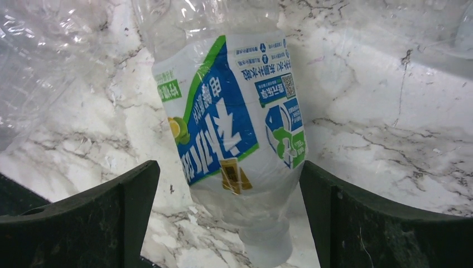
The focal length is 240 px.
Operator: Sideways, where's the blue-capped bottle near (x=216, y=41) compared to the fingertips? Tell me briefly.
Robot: Probably 0.3 centimeters to the left.
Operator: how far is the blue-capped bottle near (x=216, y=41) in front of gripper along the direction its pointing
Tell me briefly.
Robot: Something like 1.8 centimeters.
